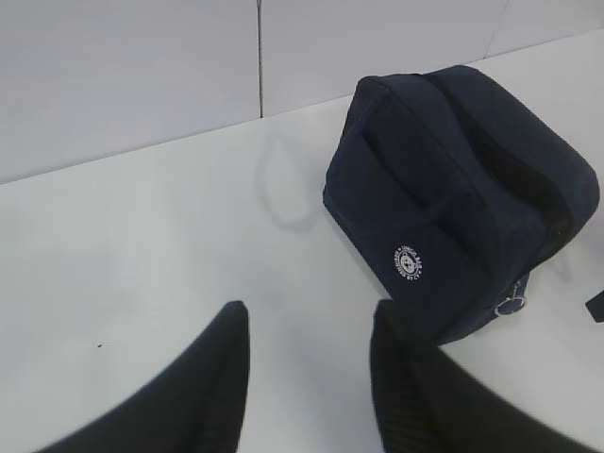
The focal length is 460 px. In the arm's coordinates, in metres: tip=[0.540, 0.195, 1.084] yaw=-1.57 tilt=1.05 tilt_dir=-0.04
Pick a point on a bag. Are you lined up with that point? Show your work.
Bag: pixel (461, 188)
Where the gripper would land, going straight down: below the image
Gap right in the image: about 0.127 m
Gap up in the image: about 0.184 m
Image right, in the arm's axes = (cos(yaw), sin(yaw)) = (cos(-1.57), sin(-1.57)) = (0.001, -1.000)
Image up, in the arm's axes = (-sin(yaw), cos(yaw)) = (1.000, 0.001)
Move = gap right * image right + gap up * image up = 0.127 * (0.001, -1.000) + 0.184 * (1.000, 0.001) = (0.184, -0.127) m
Goal = tip + move = (0.540, 0.195) + (0.184, -0.127) = (0.724, 0.068) m
Distance to move = sqrt(0.184^2 + (-0.127)^2) = 0.224 m
Lined up (within 0.02 m)? 0.224 >= 0.02, so no
